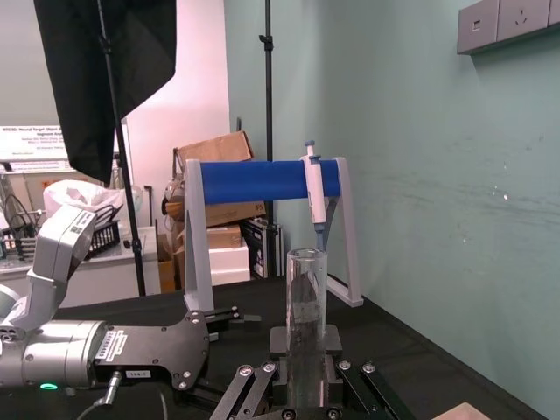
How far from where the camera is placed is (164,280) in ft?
6.996

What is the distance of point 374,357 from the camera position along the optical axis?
492 millimetres

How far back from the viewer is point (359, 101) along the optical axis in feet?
3.611

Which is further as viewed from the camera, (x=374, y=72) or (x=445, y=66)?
(x=374, y=72)

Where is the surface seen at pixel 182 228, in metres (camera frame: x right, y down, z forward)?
(-0.626, 0.082, 2.134)

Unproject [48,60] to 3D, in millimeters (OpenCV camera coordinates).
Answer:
(-633, -417, 920)

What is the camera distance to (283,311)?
0.633 metres

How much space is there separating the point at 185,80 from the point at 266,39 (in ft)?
5.689

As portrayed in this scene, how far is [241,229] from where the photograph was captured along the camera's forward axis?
1.965 m

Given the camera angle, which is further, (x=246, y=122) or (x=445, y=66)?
(x=246, y=122)

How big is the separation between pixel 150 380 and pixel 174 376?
32 mm

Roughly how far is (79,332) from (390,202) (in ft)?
2.875

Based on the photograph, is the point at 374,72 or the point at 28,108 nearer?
the point at 374,72

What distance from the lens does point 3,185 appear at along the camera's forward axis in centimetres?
136.6

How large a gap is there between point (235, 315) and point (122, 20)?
108.8 centimetres

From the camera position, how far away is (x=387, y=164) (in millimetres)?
1009

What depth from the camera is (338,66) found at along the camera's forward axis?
119.3 cm

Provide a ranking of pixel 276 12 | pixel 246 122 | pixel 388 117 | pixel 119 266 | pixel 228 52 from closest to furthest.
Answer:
pixel 388 117 → pixel 119 266 → pixel 276 12 → pixel 246 122 → pixel 228 52

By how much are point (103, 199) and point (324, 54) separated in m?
0.988

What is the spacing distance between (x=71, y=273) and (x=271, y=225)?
92.6cm

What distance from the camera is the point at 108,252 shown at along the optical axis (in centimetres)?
116.7

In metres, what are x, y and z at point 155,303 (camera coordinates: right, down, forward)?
(-0.247, 0.169, 0.661)

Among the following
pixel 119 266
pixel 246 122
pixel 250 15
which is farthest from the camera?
pixel 246 122
